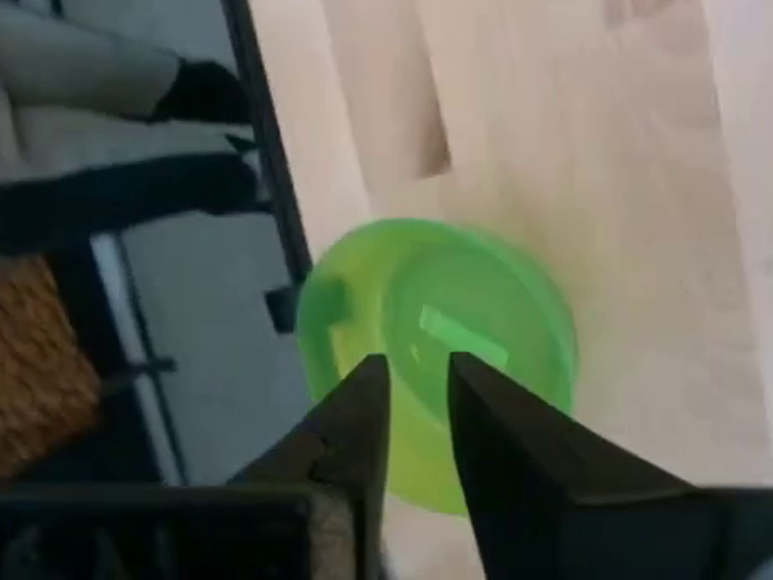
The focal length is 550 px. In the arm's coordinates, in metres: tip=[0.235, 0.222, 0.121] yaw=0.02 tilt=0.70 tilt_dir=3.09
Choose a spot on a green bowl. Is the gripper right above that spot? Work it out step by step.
Green bowl: at (425, 289)
Spot straight below the gripper: (604, 253)
Error right in the picture ≈ -0.074 m
Error up in the picture ≈ -0.028 m
Picture right, in the arm's axes = (cos(yaw), sin(yaw)) = (cos(0.02), sin(0.02)) = (1.000, 0.020)
Picture up, in the arm's axes = (-sin(yaw), cos(yaw)) = (-0.020, 1.000)
Move = error right × picture right + error up × picture up = -0.074 × (1.000, 0.020) + (-0.028) × (-0.020, 1.000) = (-0.073, -0.029) m
Target = tip + move = (0.235, 0.222) + (-0.073, -0.029) = (0.162, 0.193) m
Distance to move = √((-0.073)² + (-0.029)²) = 0.079 m
Lined up (within 0.02 m)? 0.079 ≥ 0.02, so no
